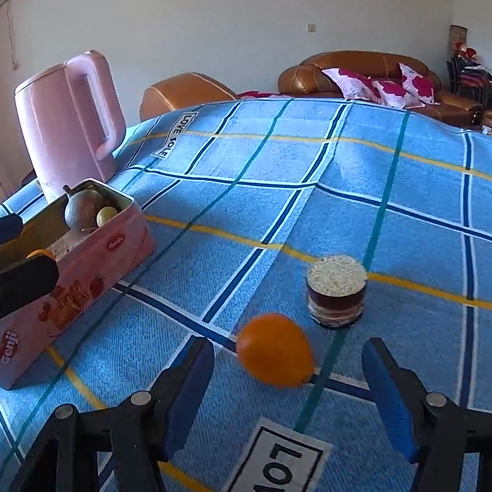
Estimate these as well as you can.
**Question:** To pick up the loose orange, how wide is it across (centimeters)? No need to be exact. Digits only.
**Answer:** 4

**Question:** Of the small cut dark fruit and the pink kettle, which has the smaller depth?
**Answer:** small cut dark fruit

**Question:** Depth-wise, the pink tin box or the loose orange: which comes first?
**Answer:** loose orange

